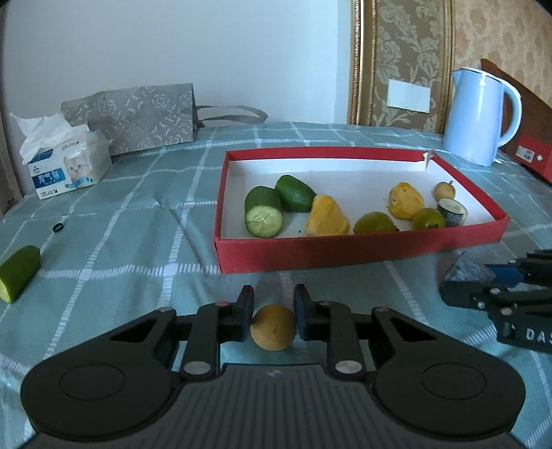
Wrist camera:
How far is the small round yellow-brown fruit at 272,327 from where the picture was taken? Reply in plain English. Maybe 126 mm.
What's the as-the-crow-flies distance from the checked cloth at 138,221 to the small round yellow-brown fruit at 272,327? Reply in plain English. I get 199 mm.
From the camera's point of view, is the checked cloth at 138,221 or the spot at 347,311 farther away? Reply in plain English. The checked cloth at 138,221.
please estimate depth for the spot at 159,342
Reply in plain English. Looks like 71 mm.
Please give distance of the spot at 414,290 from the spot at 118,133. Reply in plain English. roughly 522 mm
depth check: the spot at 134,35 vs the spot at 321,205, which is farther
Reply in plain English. Probably the spot at 134,35.
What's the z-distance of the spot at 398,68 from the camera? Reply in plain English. Roughly 611 mm from the viewpoint.
